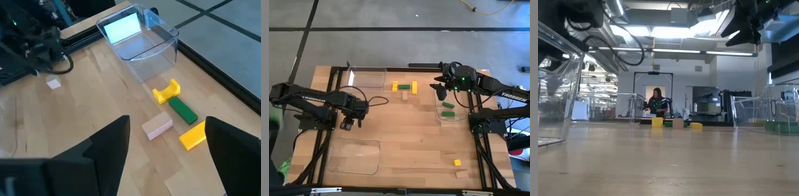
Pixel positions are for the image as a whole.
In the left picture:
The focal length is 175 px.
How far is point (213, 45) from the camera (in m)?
1.730
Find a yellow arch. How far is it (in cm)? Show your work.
Pixel: (166, 92)
Edge pixels: (154, 98), (179, 84)
Size in the image = √((179 − 154)² + (98 − 84)²) = 29 px
Physical size ≈ 6.7 cm
Depth = focal length × physical size / size in the image = 175 × 6.7 / 29 = 40.4 cm
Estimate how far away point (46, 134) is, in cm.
42.9
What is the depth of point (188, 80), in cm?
45.3
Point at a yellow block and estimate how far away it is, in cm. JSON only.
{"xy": [192, 136], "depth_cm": 34.6}
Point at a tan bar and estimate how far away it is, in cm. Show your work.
Pixel: (157, 126)
Edge pixels: (145, 133), (170, 117)
Size in the image = √((170 − 145)² + (133 − 117)²) = 30 px
Physical size ≈ 6.1 cm
Depth = focal length × physical size / size in the image = 175 × 6.1 / 30 = 35.6 cm
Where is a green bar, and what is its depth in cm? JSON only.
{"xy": [182, 110], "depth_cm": 38.9}
